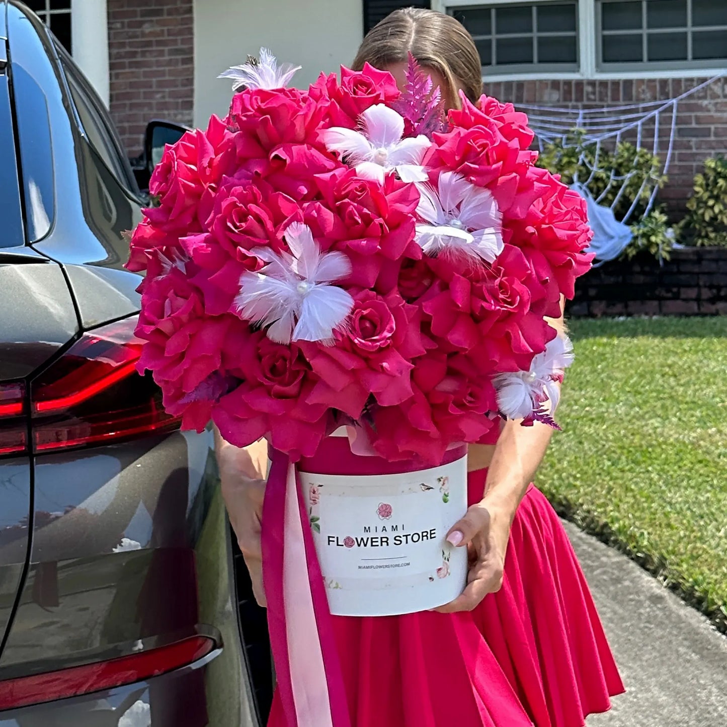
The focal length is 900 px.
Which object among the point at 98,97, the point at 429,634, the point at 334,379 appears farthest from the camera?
the point at 98,97

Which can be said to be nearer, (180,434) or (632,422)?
(180,434)

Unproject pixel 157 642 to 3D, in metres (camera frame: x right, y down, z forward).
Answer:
(-0.35, 0.47, 1.52)

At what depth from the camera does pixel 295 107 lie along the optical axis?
119cm

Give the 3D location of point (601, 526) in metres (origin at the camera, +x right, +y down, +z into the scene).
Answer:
(0.96, 0.66, 3.63)

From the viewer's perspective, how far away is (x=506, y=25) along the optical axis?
8.90 m

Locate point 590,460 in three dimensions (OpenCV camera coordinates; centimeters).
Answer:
(108, 46, 428)

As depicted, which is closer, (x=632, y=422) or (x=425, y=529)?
(x=425, y=529)

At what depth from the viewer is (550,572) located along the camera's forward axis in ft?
5.59

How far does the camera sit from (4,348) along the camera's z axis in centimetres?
143

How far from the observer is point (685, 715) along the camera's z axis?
2594mm

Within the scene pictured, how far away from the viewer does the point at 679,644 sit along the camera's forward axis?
2.90m

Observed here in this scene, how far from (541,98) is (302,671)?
805 cm

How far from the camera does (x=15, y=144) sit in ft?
6.55

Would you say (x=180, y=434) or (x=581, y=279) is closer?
(x=180, y=434)

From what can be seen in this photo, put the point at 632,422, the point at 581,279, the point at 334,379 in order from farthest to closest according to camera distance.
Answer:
the point at 581,279
the point at 632,422
the point at 334,379

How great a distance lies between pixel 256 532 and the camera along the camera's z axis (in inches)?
57.5

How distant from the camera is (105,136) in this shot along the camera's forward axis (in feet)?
9.46

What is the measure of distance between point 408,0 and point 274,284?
8.29 metres

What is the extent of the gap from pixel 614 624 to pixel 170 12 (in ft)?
25.0

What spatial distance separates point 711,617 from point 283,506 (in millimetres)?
2220

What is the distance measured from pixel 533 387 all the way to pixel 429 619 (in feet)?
1.40

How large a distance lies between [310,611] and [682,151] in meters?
8.14
